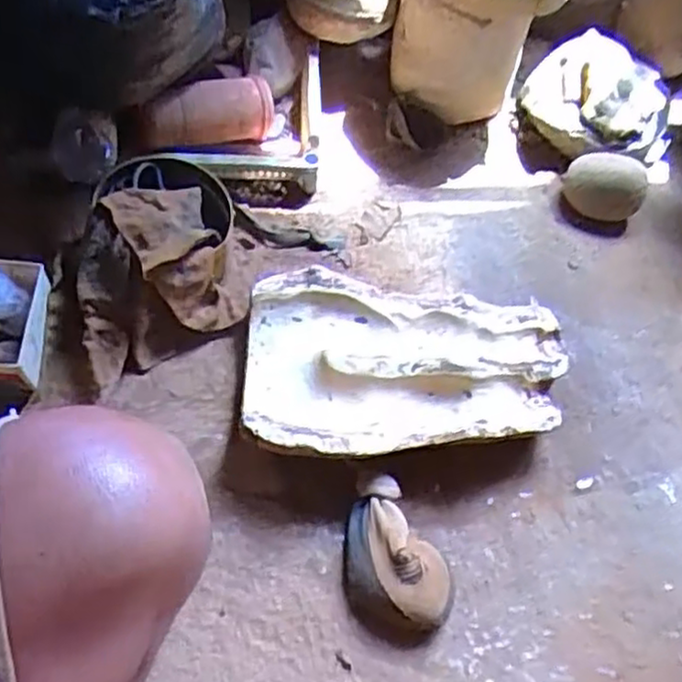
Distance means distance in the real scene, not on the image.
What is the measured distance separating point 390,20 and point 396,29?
0.018 meters

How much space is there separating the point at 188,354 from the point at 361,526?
0.277 metres

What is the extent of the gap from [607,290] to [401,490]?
0.392 metres

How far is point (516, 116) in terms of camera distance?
103.8 cm

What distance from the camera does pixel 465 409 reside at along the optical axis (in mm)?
788

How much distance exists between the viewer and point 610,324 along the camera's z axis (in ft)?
2.903

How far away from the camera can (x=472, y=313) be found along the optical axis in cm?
84.1

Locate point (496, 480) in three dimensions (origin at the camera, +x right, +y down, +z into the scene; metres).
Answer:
(0.170, 0.153, 0.785)

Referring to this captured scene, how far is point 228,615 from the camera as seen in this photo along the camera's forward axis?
0.702 meters

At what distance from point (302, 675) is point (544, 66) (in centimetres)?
83.3

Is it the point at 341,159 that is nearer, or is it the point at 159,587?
the point at 159,587

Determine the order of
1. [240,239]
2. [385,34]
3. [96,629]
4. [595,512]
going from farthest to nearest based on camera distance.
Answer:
[385,34]
[240,239]
[595,512]
[96,629]

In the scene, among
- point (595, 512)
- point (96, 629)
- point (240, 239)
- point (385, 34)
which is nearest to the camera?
point (96, 629)

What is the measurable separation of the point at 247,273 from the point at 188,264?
4.73 inches

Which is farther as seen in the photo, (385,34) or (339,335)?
(385,34)

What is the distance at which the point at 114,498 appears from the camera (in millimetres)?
310

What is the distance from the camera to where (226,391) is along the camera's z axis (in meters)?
0.824

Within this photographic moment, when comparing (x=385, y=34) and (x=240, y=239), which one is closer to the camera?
(x=240, y=239)

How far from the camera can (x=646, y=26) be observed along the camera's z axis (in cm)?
101.5

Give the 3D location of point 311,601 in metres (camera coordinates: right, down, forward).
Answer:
(-0.030, 0.260, 0.716)

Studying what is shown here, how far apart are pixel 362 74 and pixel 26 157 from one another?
530 mm

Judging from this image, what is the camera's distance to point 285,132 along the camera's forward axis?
989 mm

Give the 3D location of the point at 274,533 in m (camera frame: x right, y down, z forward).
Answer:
(-0.069, 0.199, 0.744)
